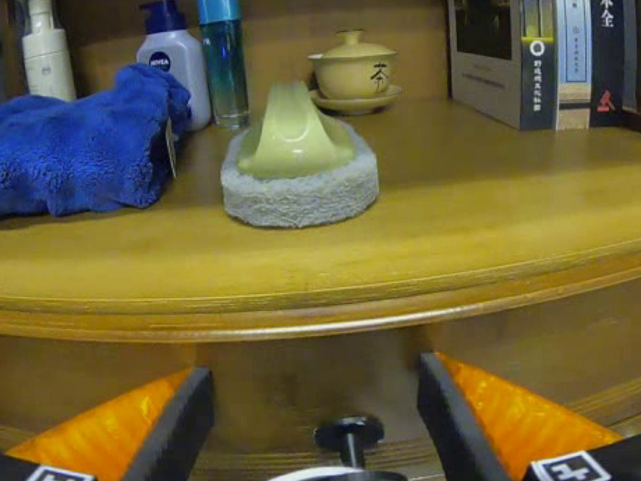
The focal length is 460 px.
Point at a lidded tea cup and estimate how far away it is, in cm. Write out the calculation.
Pixel: (354, 70)
Endpoints: (310, 76), (394, 68)
Apparent span = √((394 - 310)² + (76 - 68)²) = 84 px
True span ≈ 7.8 cm
Distance = focal length · true span / apparent span = 460 · 7.8 / 84 = 42.7 cm
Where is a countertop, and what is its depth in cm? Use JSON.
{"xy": [492, 219], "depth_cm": 19.1}
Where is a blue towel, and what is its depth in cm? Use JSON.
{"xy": [39, 156], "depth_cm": 20.6}
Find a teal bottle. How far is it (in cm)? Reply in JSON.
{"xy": [223, 55], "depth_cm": 39.4}
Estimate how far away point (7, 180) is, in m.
0.205
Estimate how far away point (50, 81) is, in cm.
37.5
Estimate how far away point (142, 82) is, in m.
0.283
